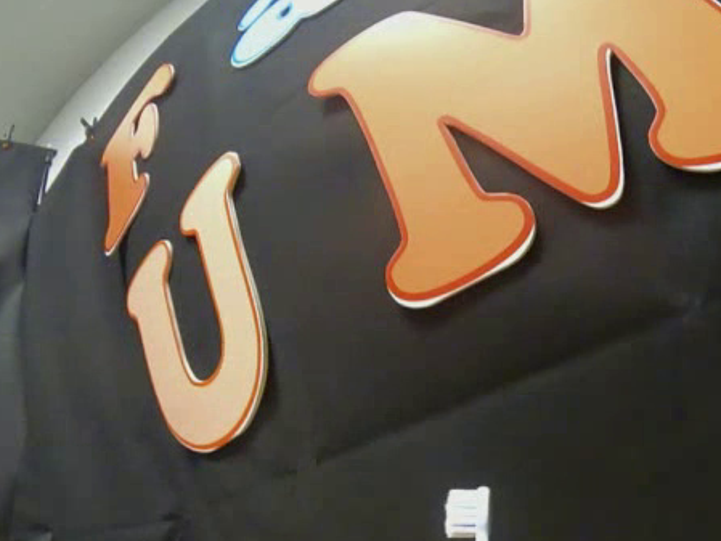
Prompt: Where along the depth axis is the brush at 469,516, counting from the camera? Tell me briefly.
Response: Measured from the camera, the brush at 469,516 is 146 mm away.

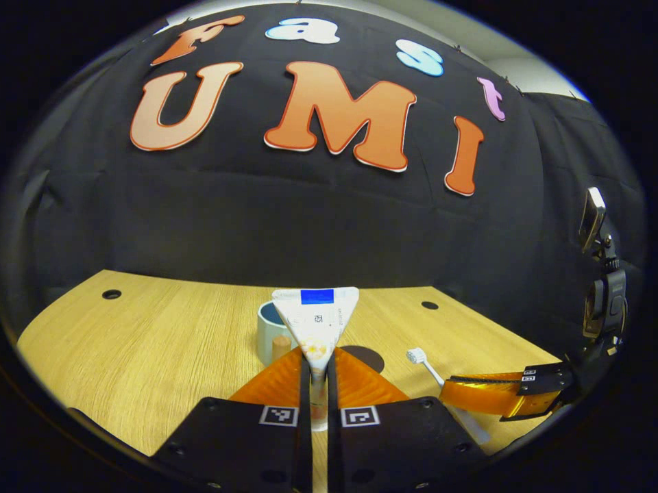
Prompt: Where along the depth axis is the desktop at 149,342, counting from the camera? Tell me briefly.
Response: Measured from the camera, the desktop at 149,342 is 267 mm away.

